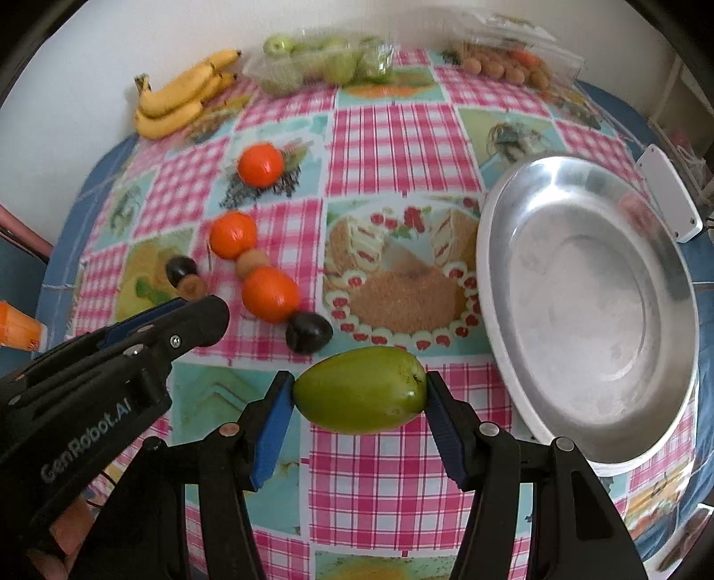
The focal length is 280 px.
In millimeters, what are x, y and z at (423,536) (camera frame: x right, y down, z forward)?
(41, 140, 119)

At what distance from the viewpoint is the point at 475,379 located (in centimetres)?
14.6

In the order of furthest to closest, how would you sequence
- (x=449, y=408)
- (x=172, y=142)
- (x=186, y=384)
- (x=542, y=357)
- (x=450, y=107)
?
(x=172, y=142) → (x=450, y=107) → (x=186, y=384) → (x=542, y=357) → (x=449, y=408)

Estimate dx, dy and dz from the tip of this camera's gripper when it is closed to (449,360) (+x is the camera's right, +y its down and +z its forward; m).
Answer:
(0.053, -0.005, 0.022)

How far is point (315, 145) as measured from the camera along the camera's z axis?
21.9 centimetres

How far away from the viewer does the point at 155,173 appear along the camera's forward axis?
0.871 feet

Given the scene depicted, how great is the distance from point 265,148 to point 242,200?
51 millimetres

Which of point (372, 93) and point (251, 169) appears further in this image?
point (372, 93)

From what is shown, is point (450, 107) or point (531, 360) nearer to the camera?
point (531, 360)

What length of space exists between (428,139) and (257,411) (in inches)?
9.27

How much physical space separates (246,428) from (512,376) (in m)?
0.12

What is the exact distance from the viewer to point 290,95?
0.842ft

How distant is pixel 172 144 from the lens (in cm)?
28.1

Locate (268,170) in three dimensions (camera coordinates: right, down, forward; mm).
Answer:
(-70, -108, 191)

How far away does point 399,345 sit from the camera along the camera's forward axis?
0.16 m

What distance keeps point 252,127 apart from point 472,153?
0.23 m

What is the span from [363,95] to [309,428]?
0.32m

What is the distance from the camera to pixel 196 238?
21.2 cm

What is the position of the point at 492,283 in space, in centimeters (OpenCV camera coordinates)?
(8.7, -1.4, 15.7)

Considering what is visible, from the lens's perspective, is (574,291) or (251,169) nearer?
(574,291)

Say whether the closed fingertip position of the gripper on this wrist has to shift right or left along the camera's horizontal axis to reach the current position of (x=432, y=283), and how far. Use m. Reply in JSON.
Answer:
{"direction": "right", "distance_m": 0.047}

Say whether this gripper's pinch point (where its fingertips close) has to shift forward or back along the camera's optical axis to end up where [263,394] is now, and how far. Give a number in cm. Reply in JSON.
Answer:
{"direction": "forward", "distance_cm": 3.3}

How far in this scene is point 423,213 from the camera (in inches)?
7.10

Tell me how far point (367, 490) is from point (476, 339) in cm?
11.1

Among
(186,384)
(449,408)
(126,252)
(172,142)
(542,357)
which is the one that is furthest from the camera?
(172,142)

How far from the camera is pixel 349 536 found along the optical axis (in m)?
0.13

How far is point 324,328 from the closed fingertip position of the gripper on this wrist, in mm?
37
